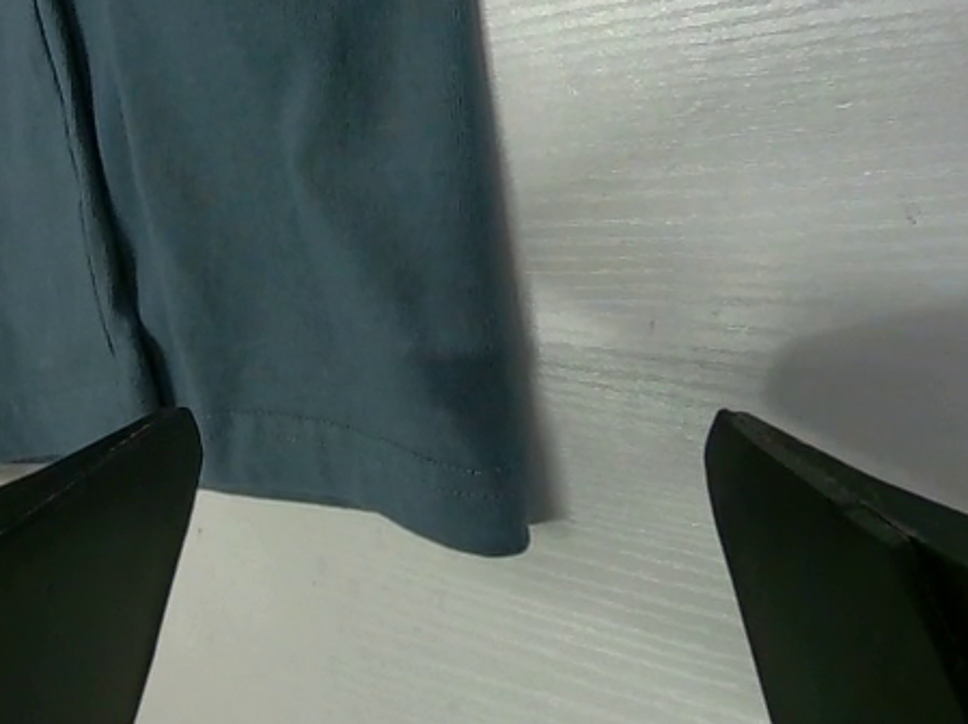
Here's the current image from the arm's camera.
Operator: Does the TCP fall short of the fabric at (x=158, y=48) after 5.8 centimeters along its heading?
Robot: Yes.
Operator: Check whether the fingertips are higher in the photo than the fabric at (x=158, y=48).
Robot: No.
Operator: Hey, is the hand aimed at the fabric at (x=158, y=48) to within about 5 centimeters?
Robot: No.
